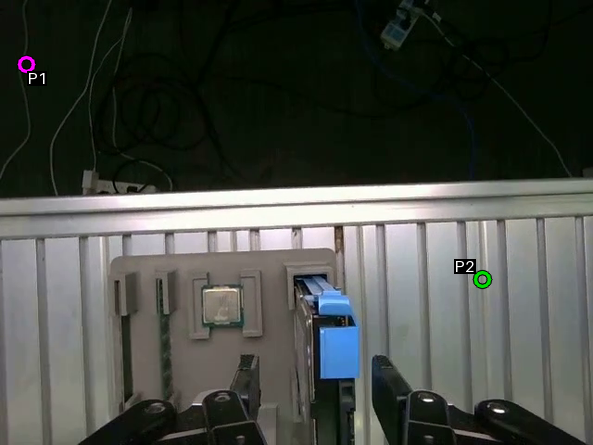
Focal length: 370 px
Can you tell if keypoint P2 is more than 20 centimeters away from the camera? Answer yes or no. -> yes
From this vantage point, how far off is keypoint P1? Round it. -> 117 centimeters
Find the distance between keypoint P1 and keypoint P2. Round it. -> 145 centimeters
